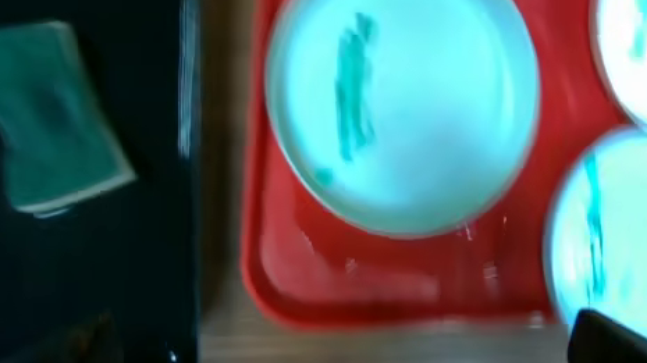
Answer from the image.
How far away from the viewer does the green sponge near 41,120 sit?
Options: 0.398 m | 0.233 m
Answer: 0.233 m
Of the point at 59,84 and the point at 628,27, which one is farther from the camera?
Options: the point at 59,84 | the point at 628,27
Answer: the point at 628,27
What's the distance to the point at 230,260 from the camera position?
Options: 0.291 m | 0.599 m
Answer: 0.291 m
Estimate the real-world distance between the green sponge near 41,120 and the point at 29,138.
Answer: 0.011 m
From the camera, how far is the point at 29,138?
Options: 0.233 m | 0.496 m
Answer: 0.233 m
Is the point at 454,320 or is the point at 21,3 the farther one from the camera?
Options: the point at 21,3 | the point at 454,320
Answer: the point at 454,320
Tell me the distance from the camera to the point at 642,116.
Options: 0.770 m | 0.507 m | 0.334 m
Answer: 0.334 m
